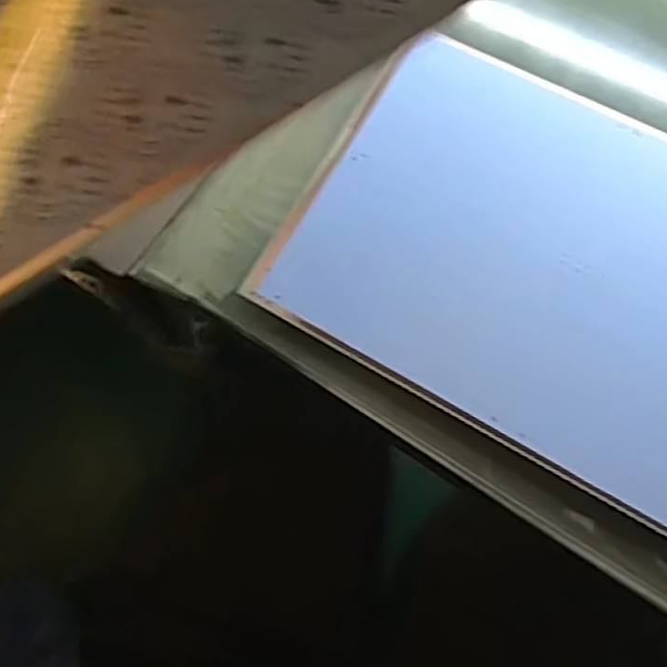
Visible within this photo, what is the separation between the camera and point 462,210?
47.2 centimetres

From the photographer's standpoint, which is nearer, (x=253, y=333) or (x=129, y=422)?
(x=253, y=333)

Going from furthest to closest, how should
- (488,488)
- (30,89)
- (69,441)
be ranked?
1. (69,441)
2. (488,488)
3. (30,89)

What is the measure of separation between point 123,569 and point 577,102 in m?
0.50

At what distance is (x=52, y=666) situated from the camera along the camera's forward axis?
29.8 centimetres

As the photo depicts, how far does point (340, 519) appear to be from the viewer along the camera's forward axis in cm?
64.6

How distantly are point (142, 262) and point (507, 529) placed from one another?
1.181 ft

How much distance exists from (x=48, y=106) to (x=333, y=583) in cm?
46.5

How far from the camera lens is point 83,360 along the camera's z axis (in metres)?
0.60

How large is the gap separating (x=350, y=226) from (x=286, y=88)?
164 millimetres

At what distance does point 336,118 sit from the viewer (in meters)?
0.47

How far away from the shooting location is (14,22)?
0.997 feet

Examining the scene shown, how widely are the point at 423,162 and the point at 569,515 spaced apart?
0.732 ft

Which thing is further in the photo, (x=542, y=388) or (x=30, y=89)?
(x=542, y=388)

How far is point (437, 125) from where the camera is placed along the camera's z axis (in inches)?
18.86

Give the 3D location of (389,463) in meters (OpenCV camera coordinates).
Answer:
(0.044, 0.102, 0.640)

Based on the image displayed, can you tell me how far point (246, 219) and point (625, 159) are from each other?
0.25m

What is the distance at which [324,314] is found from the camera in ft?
1.45

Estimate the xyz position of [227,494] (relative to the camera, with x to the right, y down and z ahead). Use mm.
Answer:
(-91, 130, 647)

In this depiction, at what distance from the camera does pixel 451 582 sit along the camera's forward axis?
620 millimetres

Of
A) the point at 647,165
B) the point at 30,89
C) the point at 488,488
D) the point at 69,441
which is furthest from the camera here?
the point at 69,441

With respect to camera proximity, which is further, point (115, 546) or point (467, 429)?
point (115, 546)

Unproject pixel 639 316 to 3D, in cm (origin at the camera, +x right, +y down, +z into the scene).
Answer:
(18.7, -1.4, 46.4)
